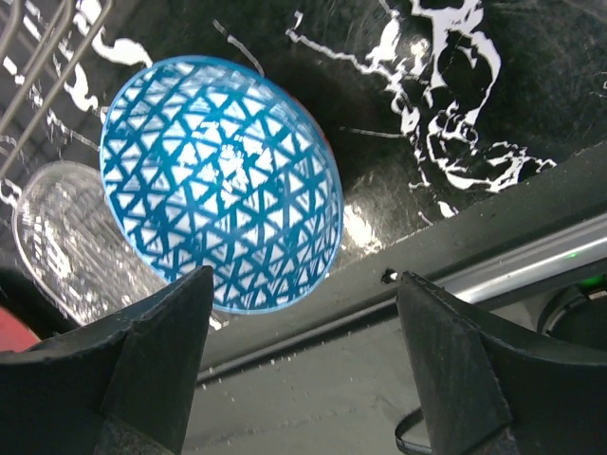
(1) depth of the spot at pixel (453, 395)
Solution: Roughly 92 millimeters.
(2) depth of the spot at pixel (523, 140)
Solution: Roughly 167 millimeters.
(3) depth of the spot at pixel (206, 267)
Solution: Roughly 151 millimeters.
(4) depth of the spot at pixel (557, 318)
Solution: Roughly 180 millimeters.
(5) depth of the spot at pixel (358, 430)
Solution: Roughly 285 millimeters.
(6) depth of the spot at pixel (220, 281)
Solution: Roughly 197 millimeters.
